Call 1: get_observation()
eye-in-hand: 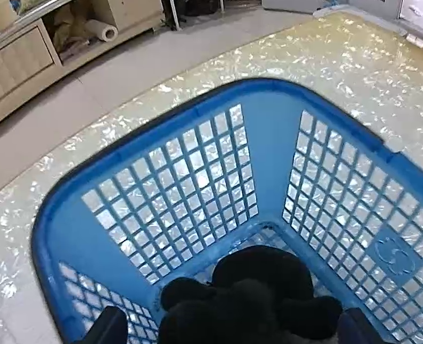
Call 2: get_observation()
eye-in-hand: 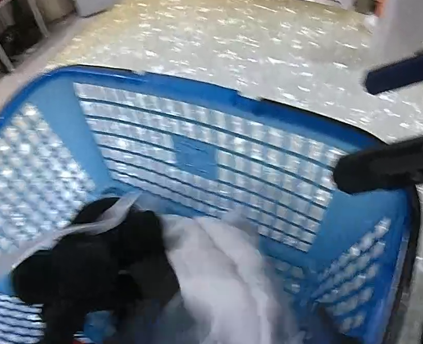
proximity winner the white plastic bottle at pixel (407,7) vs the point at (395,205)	point at (395,205)
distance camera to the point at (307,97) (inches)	14
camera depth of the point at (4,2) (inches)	47
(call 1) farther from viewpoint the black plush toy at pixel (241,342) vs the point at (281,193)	point at (281,193)
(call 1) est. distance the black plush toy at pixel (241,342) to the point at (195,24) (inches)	68
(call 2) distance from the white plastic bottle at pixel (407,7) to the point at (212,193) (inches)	13
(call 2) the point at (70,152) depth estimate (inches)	10
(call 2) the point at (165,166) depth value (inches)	10
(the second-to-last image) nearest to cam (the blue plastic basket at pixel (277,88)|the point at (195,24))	blue plastic basket at pixel (277,88)
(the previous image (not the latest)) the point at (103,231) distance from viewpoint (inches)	7
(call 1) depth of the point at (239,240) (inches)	10
